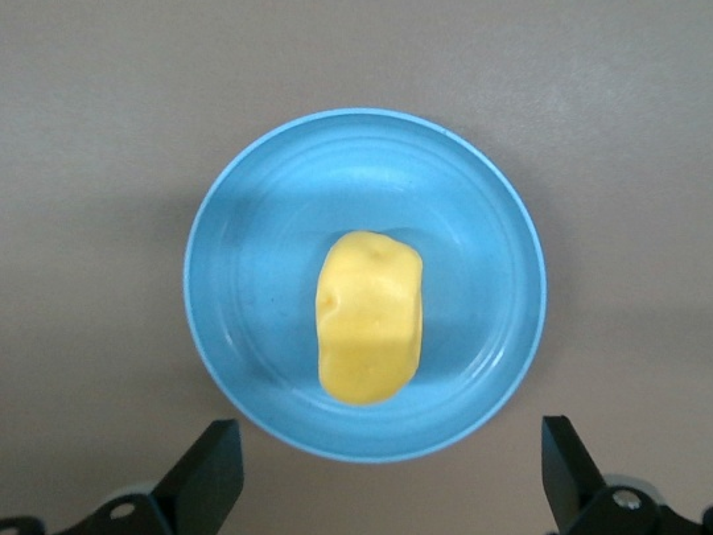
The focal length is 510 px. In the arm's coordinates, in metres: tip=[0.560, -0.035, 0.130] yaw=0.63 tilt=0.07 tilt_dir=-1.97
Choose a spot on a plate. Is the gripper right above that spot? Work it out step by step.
Plate: at (333, 173)
Spot straight below the gripper: (412, 333)
Error right in the image ≈ -0.043 m
Error up in the image ≈ 0.080 m
Image right, in the arm's axes = (cos(yaw), sin(yaw)) = (cos(0.63), sin(0.63)) = (0.808, 0.589)
Image up, in the arm's axes = (-sin(yaw), cos(yaw)) = (-0.589, 0.808)
Move = error right × image right + error up × image up = -0.043 × (0.808, 0.589) + 0.080 × (-0.589, 0.808) = (-0.082, 0.039) m
Target = tip + move = (0.560, -0.035) + (-0.082, 0.039) = (0.478, 0.004) m
Length of the move = √((-0.082)² + 0.039²) = 0.091 m
Lined up (within 0.02 m)? 0.091 ≥ 0.02, so no
